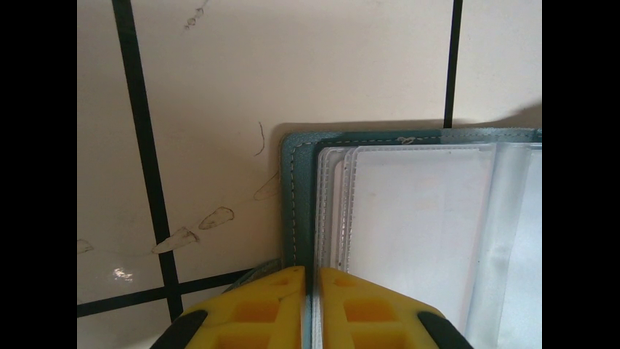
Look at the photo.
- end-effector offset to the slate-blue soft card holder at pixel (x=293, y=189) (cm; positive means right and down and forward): (-0.6, -3.0, 0.8)
